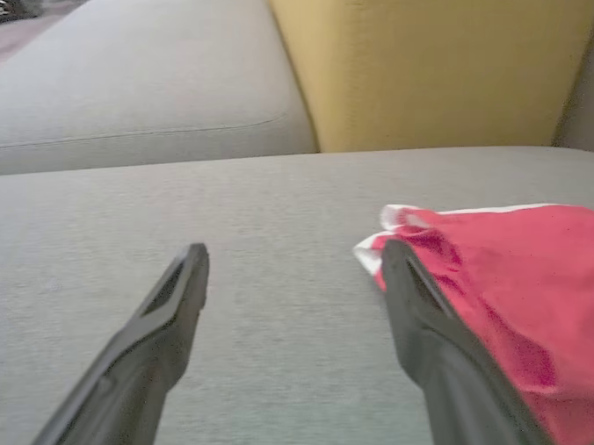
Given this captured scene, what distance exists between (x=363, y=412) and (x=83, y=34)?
92.4cm

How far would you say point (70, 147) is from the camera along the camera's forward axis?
0.554 m

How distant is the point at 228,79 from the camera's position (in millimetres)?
648

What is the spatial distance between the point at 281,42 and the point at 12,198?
0.744 m

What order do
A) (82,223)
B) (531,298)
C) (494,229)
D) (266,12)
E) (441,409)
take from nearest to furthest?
(441,409), (531,298), (494,229), (82,223), (266,12)

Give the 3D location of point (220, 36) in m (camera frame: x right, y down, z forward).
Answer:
(-0.147, -0.354, 0.815)

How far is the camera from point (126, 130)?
1.841 ft

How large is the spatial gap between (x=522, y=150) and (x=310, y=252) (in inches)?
11.53

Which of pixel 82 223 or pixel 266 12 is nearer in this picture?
pixel 82 223

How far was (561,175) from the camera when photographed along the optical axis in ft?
1.301

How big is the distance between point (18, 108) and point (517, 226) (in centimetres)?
63.6

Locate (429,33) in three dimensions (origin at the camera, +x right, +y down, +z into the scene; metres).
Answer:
(0.144, -0.206, 0.470)

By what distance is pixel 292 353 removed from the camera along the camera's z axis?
0.738ft

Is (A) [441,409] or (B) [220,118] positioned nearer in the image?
(A) [441,409]

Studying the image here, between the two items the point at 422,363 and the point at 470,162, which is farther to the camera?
the point at 470,162

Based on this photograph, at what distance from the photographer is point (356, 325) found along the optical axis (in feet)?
0.788

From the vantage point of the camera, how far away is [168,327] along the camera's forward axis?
0.079 m

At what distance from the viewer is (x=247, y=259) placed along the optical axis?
0.928 feet

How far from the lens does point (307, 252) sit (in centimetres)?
28.7

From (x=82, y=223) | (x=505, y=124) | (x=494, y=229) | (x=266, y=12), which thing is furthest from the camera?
(x=266, y=12)

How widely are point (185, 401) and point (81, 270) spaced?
12.4cm

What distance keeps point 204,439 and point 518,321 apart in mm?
144

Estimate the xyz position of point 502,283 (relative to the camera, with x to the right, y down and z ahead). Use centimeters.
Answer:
(9.2, 2.8, 19.4)
